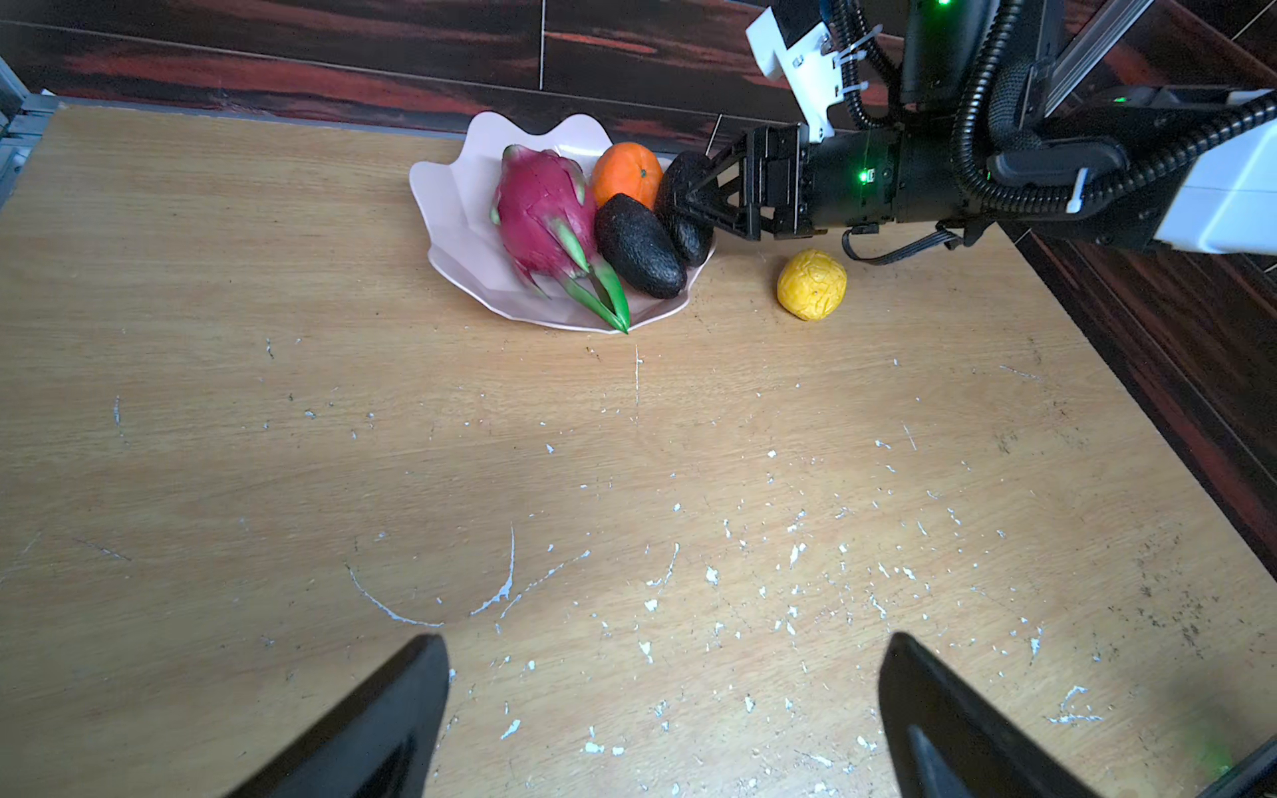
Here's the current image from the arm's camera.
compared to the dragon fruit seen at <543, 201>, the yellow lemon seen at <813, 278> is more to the right in this shot.
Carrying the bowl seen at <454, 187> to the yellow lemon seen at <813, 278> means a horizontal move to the right in the frame.
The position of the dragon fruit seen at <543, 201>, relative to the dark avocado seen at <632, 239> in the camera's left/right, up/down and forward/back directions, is 7 centimetres left, 3 centimetres up and 0 centimetres back.
